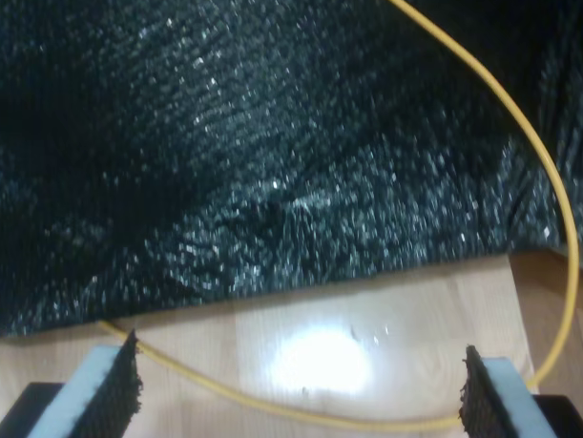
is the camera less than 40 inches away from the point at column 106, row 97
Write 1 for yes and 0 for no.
1
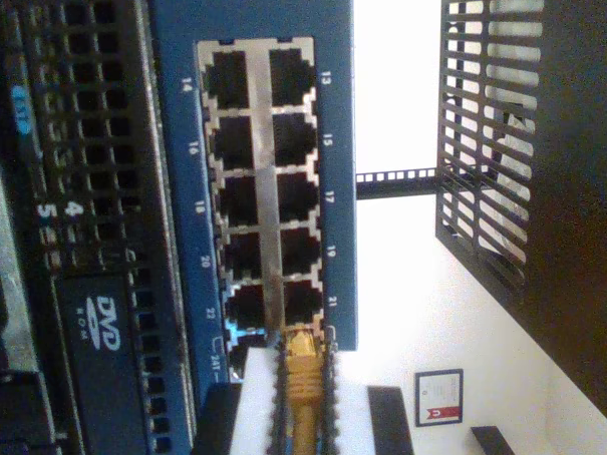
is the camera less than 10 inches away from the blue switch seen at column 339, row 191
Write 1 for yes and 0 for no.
1
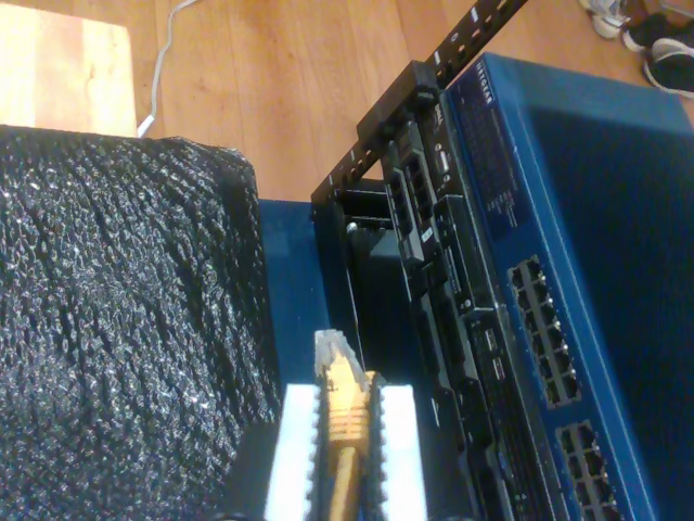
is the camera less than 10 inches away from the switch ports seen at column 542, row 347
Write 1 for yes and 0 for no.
0
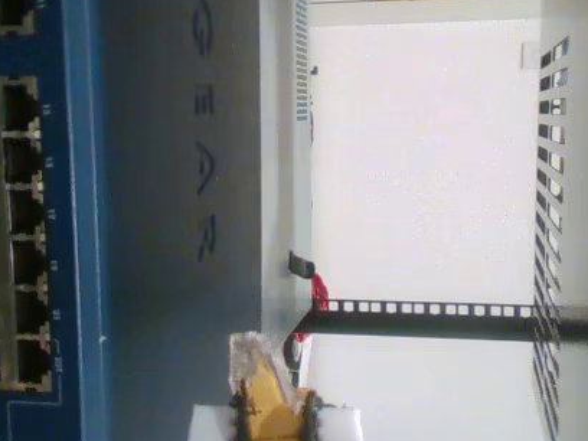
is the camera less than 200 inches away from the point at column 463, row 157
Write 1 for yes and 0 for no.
1
